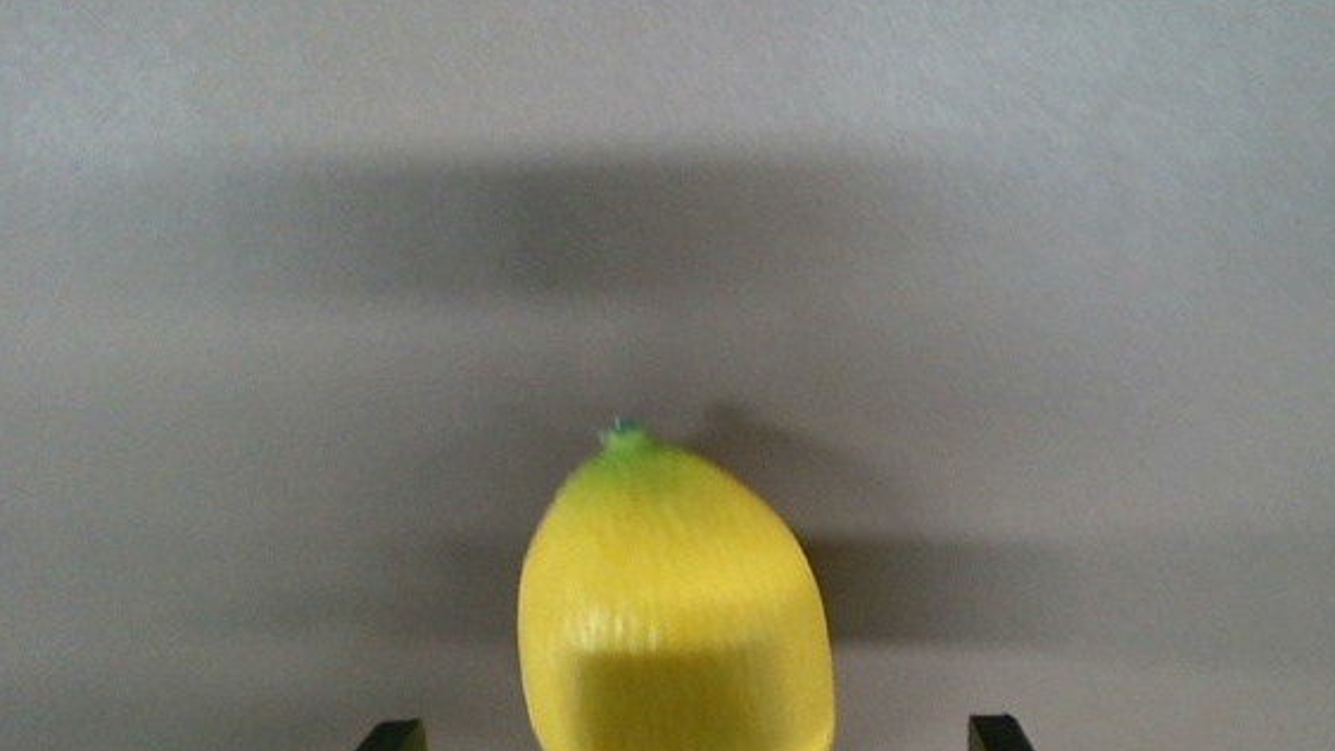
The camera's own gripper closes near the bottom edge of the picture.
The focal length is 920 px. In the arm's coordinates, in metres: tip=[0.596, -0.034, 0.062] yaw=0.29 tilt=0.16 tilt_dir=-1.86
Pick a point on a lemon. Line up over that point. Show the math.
Lemon: pixel (678, 649)
Spot straight below the gripper: (701, 729)
Gap right in the image ~ -0.004 m
Gap up in the image ~ 0.014 m
Image right, in the arm's axes = (cos(yaw), sin(yaw)) = (cos(0.29), sin(0.29)) = (0.958, 0.286)
Image up, in the arm's axes = (-sin(yaw), cos(yaw)) = (-0.286, 0.958)
Move = gap right * image right + gap up * image up = -0.004 * (0.958, 0.286) + 0.014 * (-0.286, 0.958) = (-0.008, 0.012) m
Goal = tip + move = (0.596, -0.034) + (-0.008, 0.012) = (0.588, -0.022) m
Distance to move = sqrt((-0.008)**2 + 0.012**2) = 0.014 m
Already lined up (within 0.02 m)? 0.014 < 0.02, so yes
